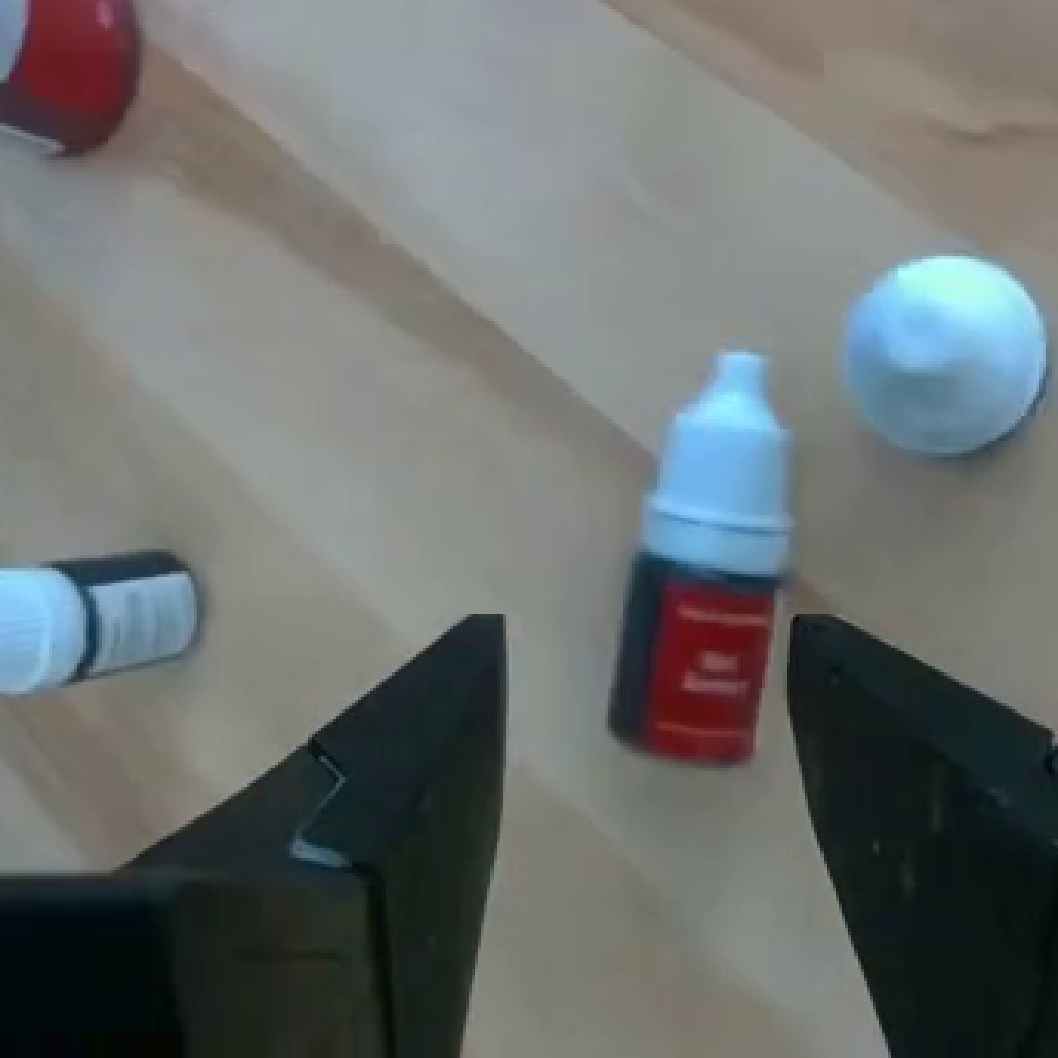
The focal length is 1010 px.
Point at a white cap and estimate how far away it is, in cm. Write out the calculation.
Location: (942, 353)
Endpoints: (843, 357), (1047, 357)
Span in pixels = 1047 - 843 = 204 px
True span: about 2.1 cm
Distance = focal length * true span / span in pixels = 1010 * 2.1 / 204 = 10.4 cm
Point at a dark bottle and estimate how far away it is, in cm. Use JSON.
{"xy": [41, 624], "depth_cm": 14.3}
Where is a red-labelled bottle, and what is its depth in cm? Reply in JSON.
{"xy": [701, 603], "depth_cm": 11.5}
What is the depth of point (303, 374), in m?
0.157
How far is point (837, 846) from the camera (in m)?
0.097
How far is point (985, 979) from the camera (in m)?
0.070
